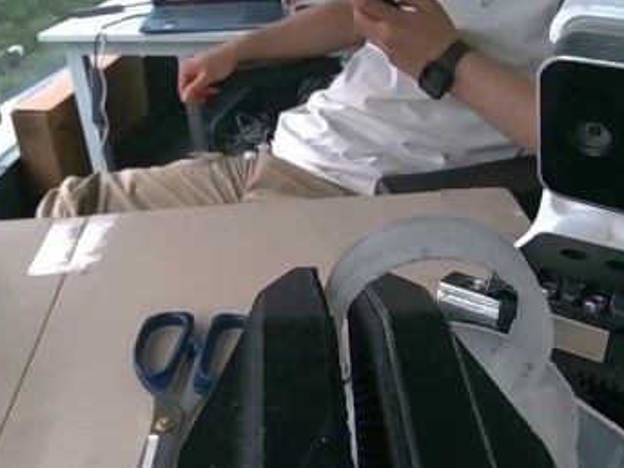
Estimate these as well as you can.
- Compute the depth of the surface at (419, 89) in camera coordinates. (Unit: millimetres)
- Judging by eye, the surface at (419, 89) is 929 mm from the camera.
- Identify the one closer to the camera: the surface at (398, 58) or the surface at (86, 60).
- Of the two, the surface at (398, 58) and the surface at (86, 60), the one nearest the camera is the surface at (398, 58).
- what's the real distance the surface at (574, 35) to the surface at (423, 329)
(Unit: millimetres)
- The distance from the surface at (574, 35) to the surface at (423, 329) is 108 mm.
- Which would the camera see as farther away: the surface at (358, 136) or the surface at (574, 35)?
- Of the surface at (358, 136) and the surface at (574, 35), the one sitting further away is the surface at (358, 136).
- Camera-to-surface at (536, 343) range (millimetres)?
- The camera's distance to the surface at (536, 343) comes out to 116 mm.
- Estimate the distance that separates the surface at (86, 60) and the surface at (398, 58). (Unit: millimetres)
- The surface at (398, 58) lies at a distance from the surface at (86, 60) of about 762 mm.
- How far is the surface at (536, 343) away from the surface at (358, 136) (millimetres)?
- Straight-line distance, the surface at (536, 343) to the surface at (358, 136): 862 mm.
- How far into the scene is the surface at (423, 329), counting from the camera (millimetres)?
- The estimated depth of the surface at (423, 329) from the camera is 79 mm.
